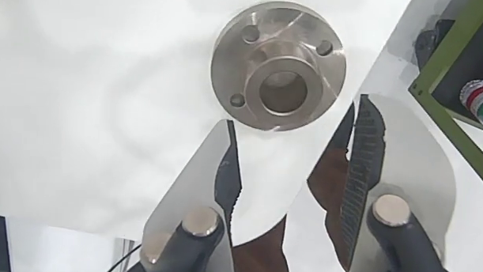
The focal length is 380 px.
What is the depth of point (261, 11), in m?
0.146
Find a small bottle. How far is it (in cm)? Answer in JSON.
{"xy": [477, 96], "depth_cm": 75.2}
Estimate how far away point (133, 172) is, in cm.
18.6
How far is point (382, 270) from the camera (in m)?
0.079
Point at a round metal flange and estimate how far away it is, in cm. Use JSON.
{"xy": [277, 69], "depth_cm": 14.0}
